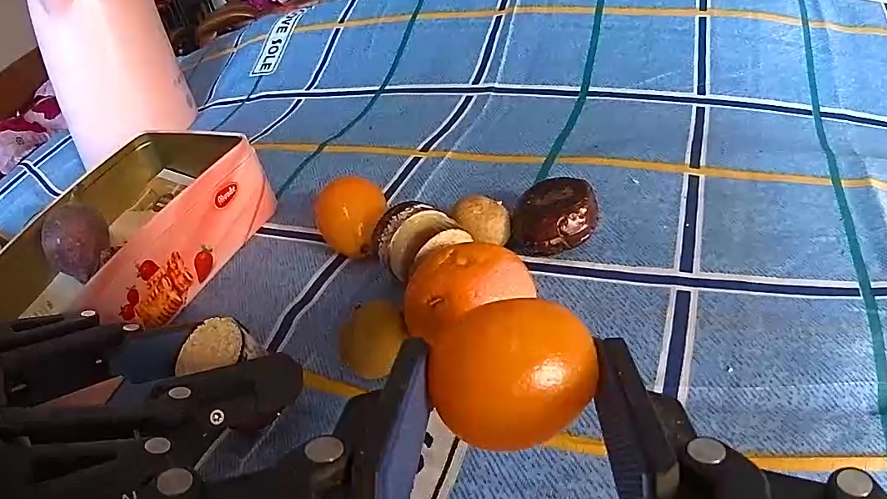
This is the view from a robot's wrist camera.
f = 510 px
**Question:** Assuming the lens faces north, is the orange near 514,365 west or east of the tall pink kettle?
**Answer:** east

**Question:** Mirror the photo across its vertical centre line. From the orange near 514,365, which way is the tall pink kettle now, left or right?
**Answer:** right

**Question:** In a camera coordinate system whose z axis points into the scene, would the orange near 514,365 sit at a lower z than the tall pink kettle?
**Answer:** yes

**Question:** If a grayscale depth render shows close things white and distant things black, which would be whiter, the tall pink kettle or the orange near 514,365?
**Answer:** the orange

